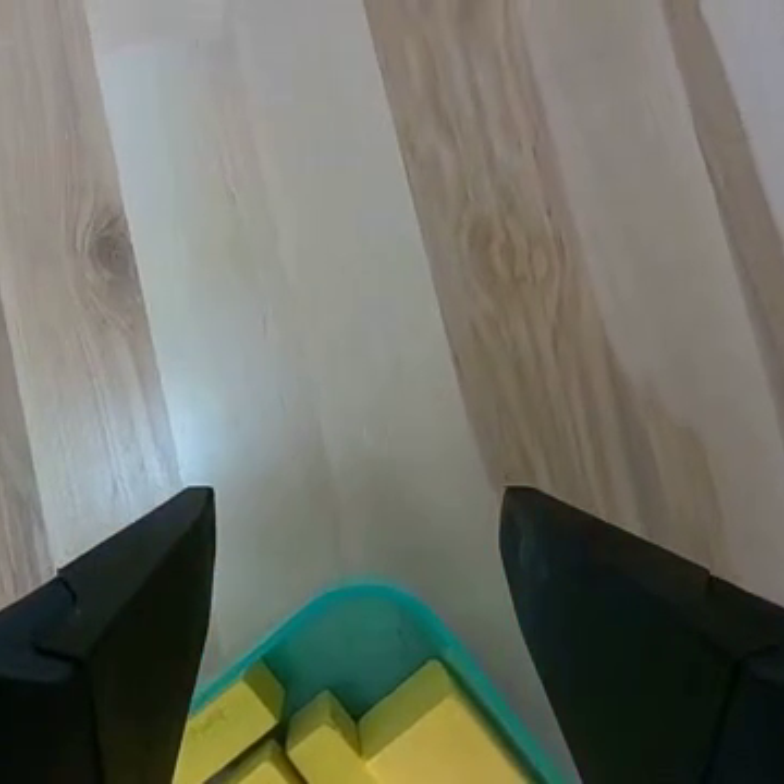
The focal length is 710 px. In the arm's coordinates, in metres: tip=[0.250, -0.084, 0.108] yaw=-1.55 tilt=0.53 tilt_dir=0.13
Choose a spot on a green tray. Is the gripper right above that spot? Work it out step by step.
Green tray: pixel (362, 628)
Spot straight below the gripper: (356, 525)
Offset right in the image ≈ 0.001 m
Offset up in the image ≈ -0.030 m
Image right, in the arm's axes = (cos(yaw), sin(yaw)) = (cos(-1.55), sin(-1.55)) = (0.021, -1.000)
Image up, in the arm's axes = (-sin(yaw), cos(yaw)) = (1.000, 0.021)
Move = offset right · image right + offset up · image up = 0.001 · (0.021, -1.000) + (-0.030) · (1.000, 0.021) = (-0.030, -0.002) m
Target = tip + move = (0.250, -0.084) + (-0.030, -0.002) = (0.220, -0.086) m
Length of the move = √((-0.030)² + (-0.002)²) = 0.030 m
Lined up (within 0.02 m)? 0.030 ≥ 0.02, so no
